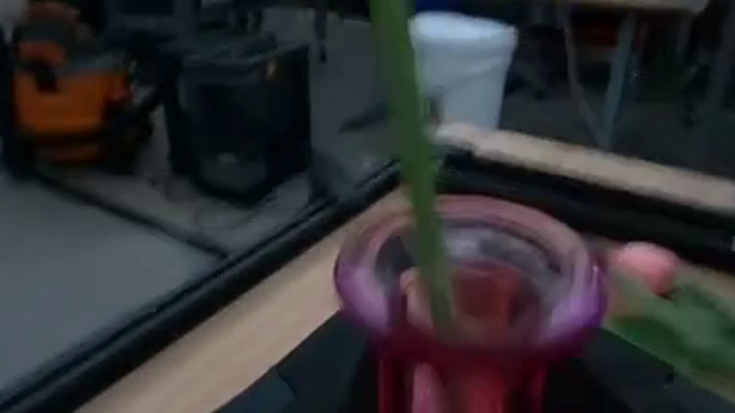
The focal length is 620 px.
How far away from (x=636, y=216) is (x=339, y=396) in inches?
18.67

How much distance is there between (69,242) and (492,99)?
155.6 centimetres

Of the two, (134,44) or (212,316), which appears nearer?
(212,316)

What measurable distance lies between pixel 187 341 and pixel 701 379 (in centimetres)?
30.2

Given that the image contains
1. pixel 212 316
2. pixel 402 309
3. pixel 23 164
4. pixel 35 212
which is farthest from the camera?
pixel 23 164

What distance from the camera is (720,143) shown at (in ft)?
8.219

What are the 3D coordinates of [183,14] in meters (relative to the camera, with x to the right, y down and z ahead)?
(-0.942, -0.991, 3.249)

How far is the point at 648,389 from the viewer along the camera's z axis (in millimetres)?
68

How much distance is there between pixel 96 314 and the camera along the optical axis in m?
1.717

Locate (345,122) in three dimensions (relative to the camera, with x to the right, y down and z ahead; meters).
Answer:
(-0.101, -0.404, 3.002)

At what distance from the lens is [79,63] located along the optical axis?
239.3 centimetres

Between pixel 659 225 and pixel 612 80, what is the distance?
2298 millimetres

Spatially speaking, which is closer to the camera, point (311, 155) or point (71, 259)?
point (71, 259)

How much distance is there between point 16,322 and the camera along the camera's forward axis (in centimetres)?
168.7

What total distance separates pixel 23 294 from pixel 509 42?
5.813ft

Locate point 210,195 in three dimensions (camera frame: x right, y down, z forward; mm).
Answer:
(-585, -42, 2353)

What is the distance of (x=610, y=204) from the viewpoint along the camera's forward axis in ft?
1.659

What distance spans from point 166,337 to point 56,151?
237.6 centimetres

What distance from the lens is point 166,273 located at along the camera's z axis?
6.221 ft

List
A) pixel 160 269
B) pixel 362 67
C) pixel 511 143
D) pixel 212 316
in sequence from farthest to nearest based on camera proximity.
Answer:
pixel 362 67
pixel 160 269
pixel 511 143
pixel 212 316

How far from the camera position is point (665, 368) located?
74 mm

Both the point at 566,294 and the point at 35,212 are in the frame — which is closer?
the point at 566,294

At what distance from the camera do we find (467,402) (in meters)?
0.085
